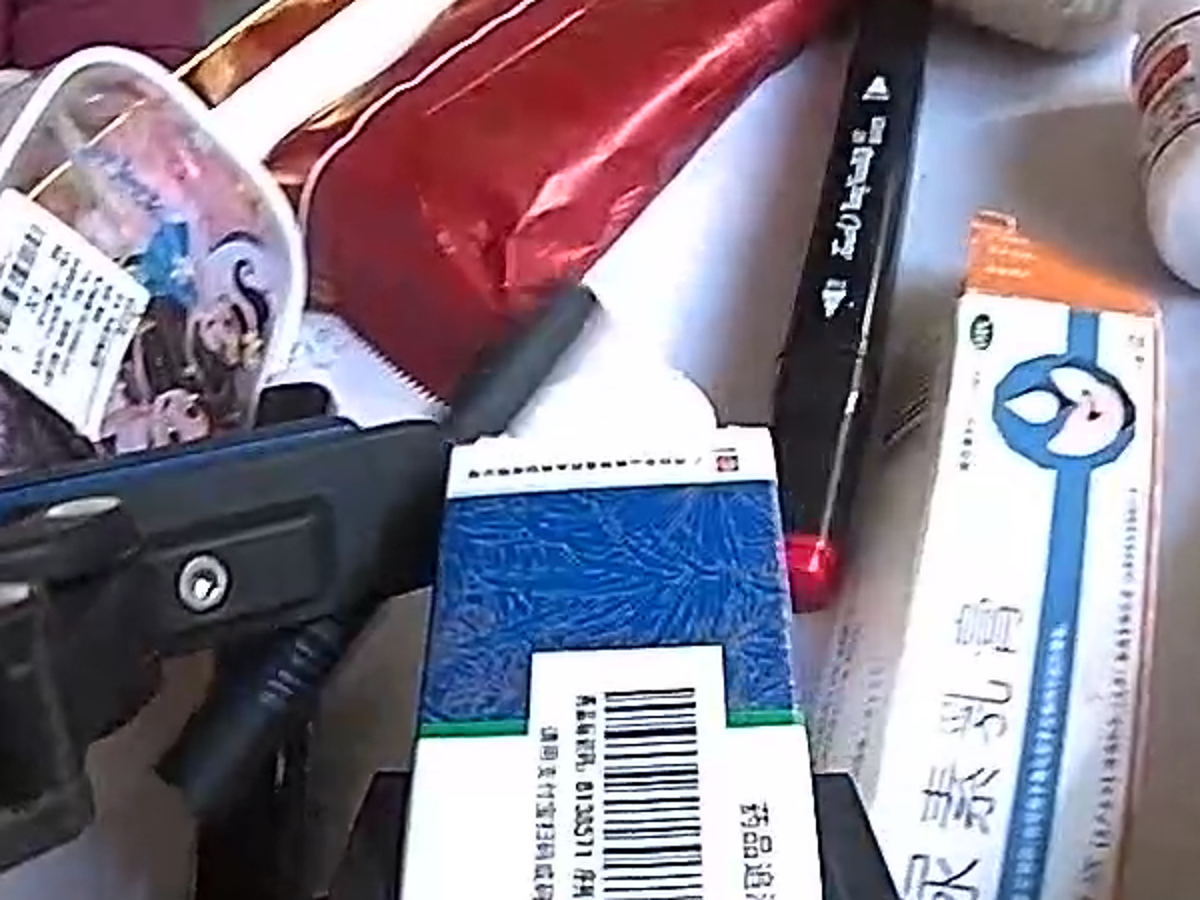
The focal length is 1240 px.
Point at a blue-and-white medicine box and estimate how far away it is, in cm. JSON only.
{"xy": [607, 793], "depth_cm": 9.7}
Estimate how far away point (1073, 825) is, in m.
0.12
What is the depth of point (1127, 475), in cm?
13.9
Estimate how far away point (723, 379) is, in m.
0.19
